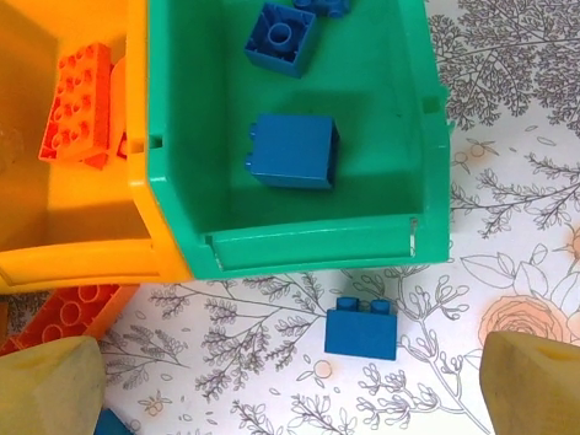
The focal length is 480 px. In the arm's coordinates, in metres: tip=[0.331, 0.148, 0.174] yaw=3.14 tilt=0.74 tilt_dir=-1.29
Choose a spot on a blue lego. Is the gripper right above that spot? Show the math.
Blue lego: at (358, 333)
Spot straight below the gripper: (362, 326)
Gap right in the image: about -0.002 m
Gap up in the image: about -0.003 m
Image right, in the arm's axes = (cos(yaw), sin(yaw)) = (cos(3.14), sin(3.14)) = (-1.000, 0.002)
Image up, in the arm's axes = (-sin(yaw), cos(yaw)) = (-0.002, -1.000)
Move = gap right * image right + gap up * image up = -0.002 * (-1.000, 0.002) + (-0.003) * (-0.002, -1.000) = (0.002, 0.003) m
Goal = tip + move = (0.331, 0.148) + (0.002, 0.003) = (0.333, 0.151) m
Length of the move = sqrt(0.002^2 + 0.003^2) = 0.004 m
Lined up (within 0.02 m)? 0.004 < 0.02, so yes
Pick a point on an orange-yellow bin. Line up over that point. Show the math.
Orange-yellow bin: at (32, 224)
Spot straight below the gripper: (362, 326)
Gap right in the image: about -0.192 m
Gap up in the image: about 0.059 m
Image right, in the arm's axes = (cos(yaw), sin(yaw)) = (cos(3.14), sin(3.14)) = (-1.000, 0.002)
Image up, in the arm's axes = (-sin(yaw), cos(yaw)) = (-0.002, -1.000)
Move = gap right * image right + gap up * image up = -0.192 * (-1.000, 0.002) + 0.059 * (-0.002, -1.000) = (0.192, -0.059) m
Goal = tip + move = (0.331, 0.148) + (0.192, -0.059) = (0.523, 0.089) m
Length of the move = sqrt(0.192^2 + (-0.059)^2) = 0.201 m
Lined up before moving (within 0.02 m)? 0.201 >= 0.02, so no
